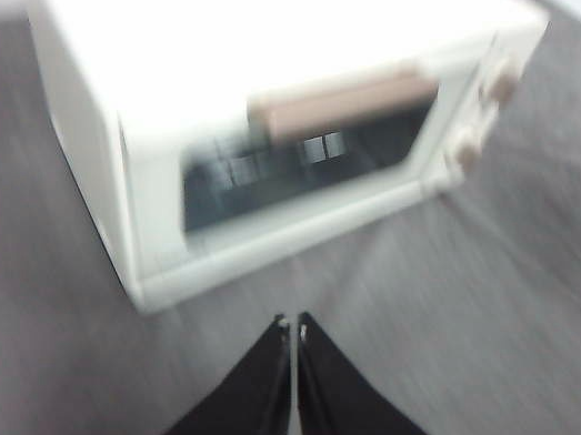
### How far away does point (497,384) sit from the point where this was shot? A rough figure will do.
42 cm

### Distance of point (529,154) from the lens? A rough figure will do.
64 cm

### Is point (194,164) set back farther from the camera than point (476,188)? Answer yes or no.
No

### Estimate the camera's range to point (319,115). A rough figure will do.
31 cm

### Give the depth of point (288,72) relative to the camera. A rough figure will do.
30 cm

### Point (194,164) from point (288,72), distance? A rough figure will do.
8 cm

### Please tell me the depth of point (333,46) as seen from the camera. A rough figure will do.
33 cm

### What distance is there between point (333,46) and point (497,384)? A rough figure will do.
30 cm

